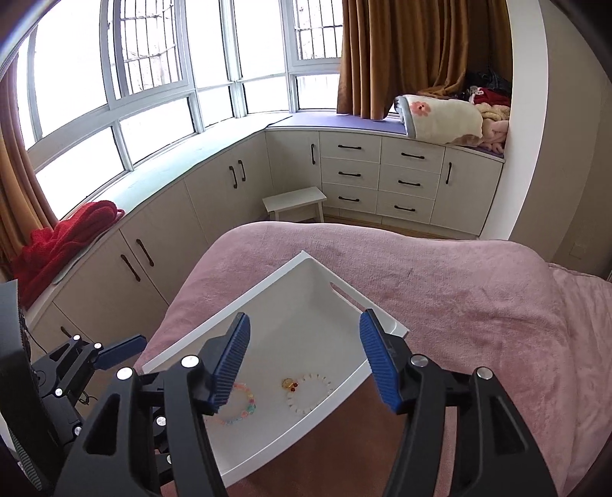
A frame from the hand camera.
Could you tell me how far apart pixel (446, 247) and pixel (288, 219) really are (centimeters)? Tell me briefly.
They're about 106.8 centimeters apart.
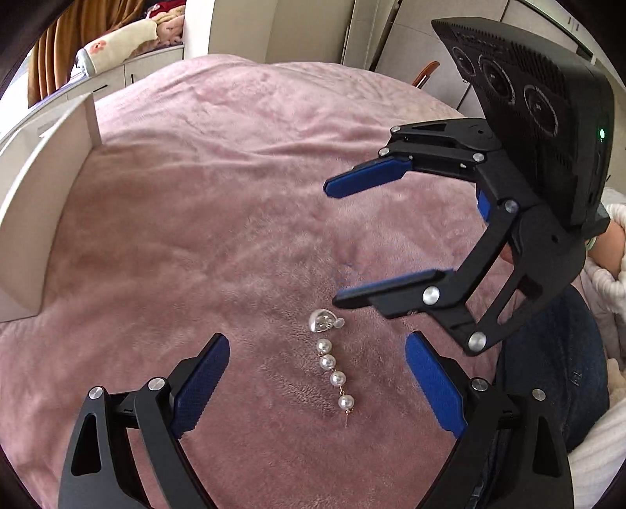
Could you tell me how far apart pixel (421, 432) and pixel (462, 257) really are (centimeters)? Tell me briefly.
They're about 19.6 centimeters apart.
